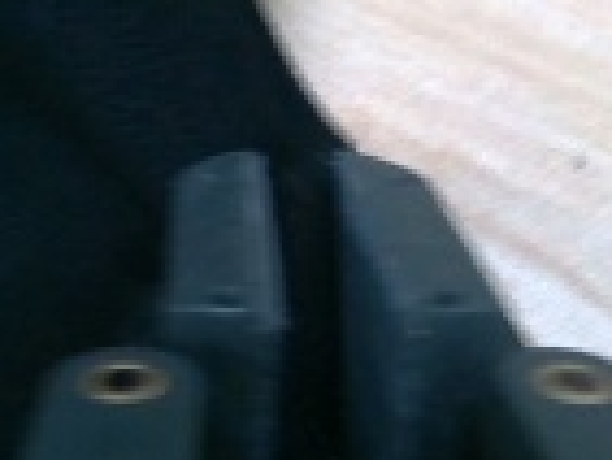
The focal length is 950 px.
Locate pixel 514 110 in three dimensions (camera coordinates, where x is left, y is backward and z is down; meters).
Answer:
(-0.027, -0.125, -0.016)

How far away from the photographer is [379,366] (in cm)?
8.0

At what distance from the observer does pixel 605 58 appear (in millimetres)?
128

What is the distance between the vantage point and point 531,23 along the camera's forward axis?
13.0 centimetres

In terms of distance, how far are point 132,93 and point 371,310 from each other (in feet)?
0.135

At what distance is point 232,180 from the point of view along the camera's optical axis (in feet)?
0.312

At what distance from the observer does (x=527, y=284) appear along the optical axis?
11.7 cm

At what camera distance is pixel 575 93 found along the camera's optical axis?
0.126 meters

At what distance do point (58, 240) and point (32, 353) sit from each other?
13 millimetres

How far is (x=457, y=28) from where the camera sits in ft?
0.423

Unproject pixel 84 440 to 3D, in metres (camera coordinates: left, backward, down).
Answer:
(0.015, -0.062, 0.014)

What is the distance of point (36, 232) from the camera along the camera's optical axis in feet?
0.330

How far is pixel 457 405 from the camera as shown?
0.076 metres

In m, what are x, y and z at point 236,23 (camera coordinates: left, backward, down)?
(0.008, -0.109, -0.024)
